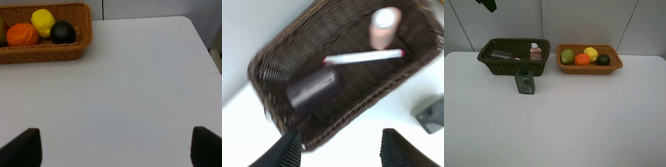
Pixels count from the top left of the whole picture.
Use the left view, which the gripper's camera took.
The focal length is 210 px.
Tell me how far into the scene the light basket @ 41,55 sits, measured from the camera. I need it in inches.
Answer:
The light basket @ 41,55 has a depth from the camera of 19.6 inches.
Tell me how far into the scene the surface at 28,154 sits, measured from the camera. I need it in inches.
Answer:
The surface at 28,154 has a depth from the camera of 4.1 inches.
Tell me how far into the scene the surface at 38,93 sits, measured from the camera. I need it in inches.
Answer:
The surface at 38,93 has a depth from the camera of 18.2 inches.
